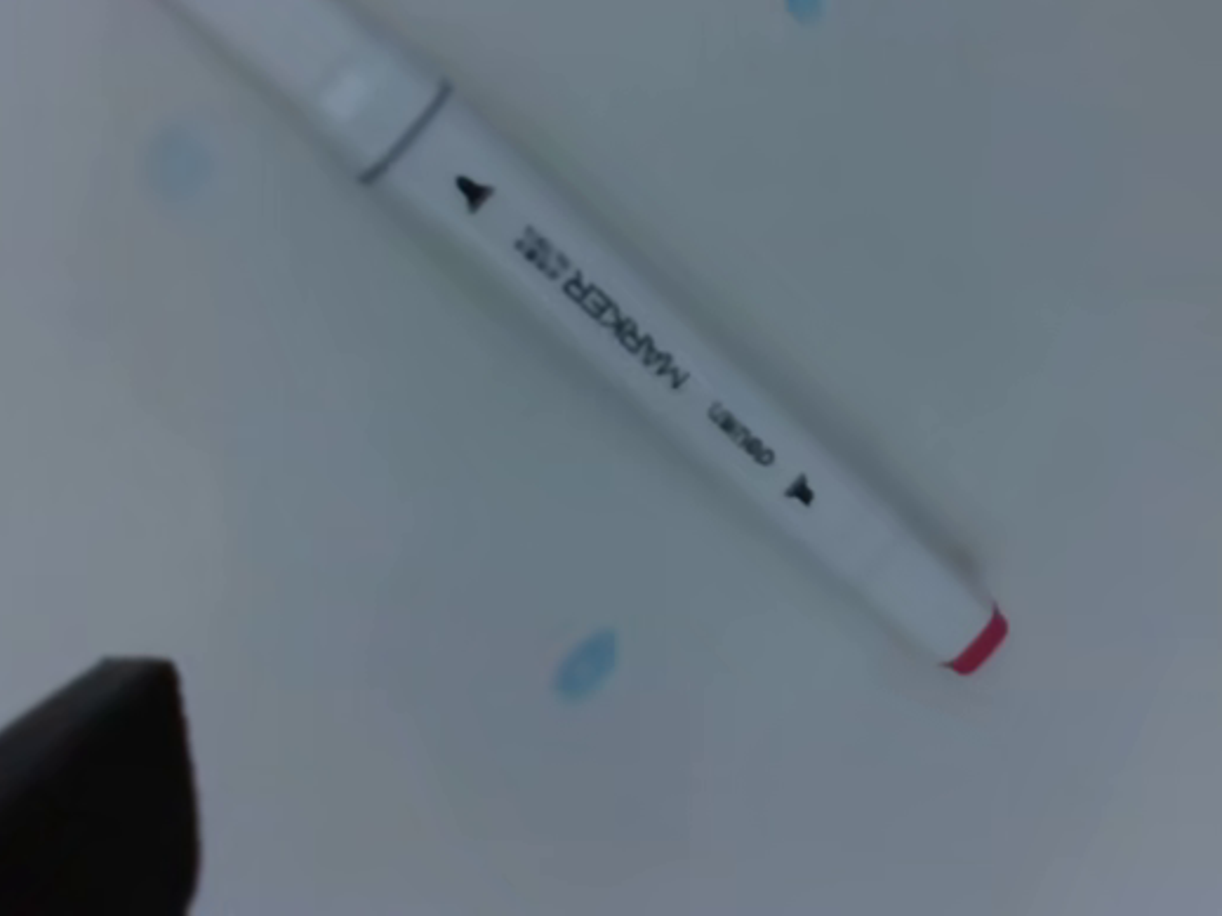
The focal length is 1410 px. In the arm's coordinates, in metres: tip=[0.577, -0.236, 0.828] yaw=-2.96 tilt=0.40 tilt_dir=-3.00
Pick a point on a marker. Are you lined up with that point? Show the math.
Marker: at (384, 109)
Going straight down, the gripper lands at: (462, 340)
Error right in the image ≈ -0.009 m
Error up in the image ≈ 0.034 m
Image right, in the arm's axes = (cos(yaw), sin(yaw)) = (cos(-2.96), sin(-2.96)) = (-0.984, -0.181)
Image up, in the arm's axes = (-sin(yaw), cos(yaw)) = (0.181, -0.984)
Move = error right * image right + error up * image up = -0.009 * (-0.984, -0.181) + 0.034 * (0.181, -0.984) = (0.015, -0.032) m
Target = tip + move = (0.577, -0.236) + (0.015, -0.032) = (0.592, -0.268) m
Length of the move = sqrt(0.015^2 + (-0.032)^2) = 0.035 m
Lined up (within 0.02 m)? 0.035 >= 0.02, so no
